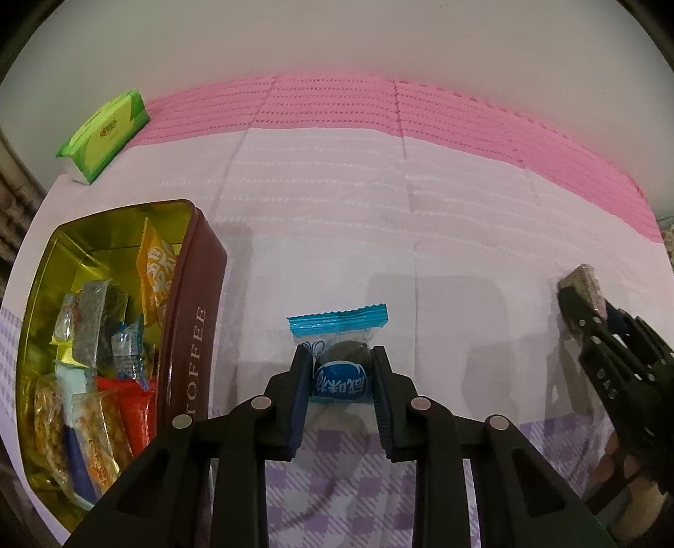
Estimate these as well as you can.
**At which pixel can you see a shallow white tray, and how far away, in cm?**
I don't see any shallow white tray in this image.

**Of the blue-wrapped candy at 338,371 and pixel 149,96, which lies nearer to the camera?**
the blue-wrapped candy at 338,371

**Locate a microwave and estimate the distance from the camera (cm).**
I can't answer that: there isn't a microwave in the photo.

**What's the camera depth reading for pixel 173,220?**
14.4 cm

